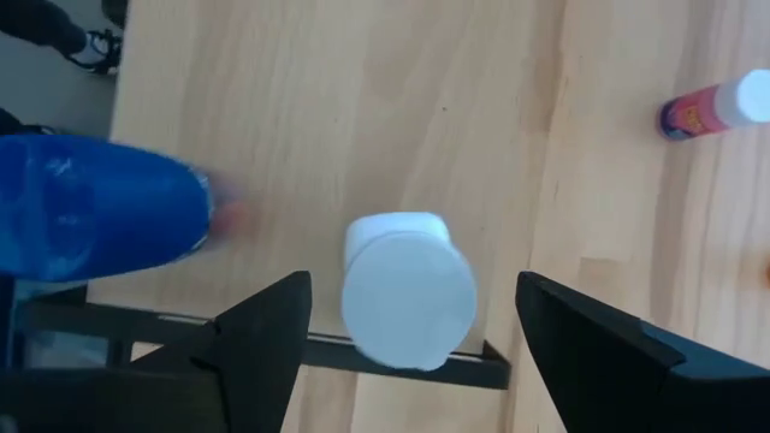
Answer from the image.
In the wrist camera view, aligning the jaws with the blue bottle located at [104, 223] takes a move of 8.1 centimeters to the left and 2.1 centimeters up.
Aligning the claw with the thin black rail in the gripper frame takes 3.3 centimeters to the left and 5.1 centimeters down.
Compared with the fingertips, the white-capped white bottle located at [407, 298] sits off to the side by 0.4 centimeters to the left.
Viewed through the wrist-mounted camera, the white-capped white bottle located at [407, 298] is displaced vertically from the gripper's boresight by 0.4 centimeters down.
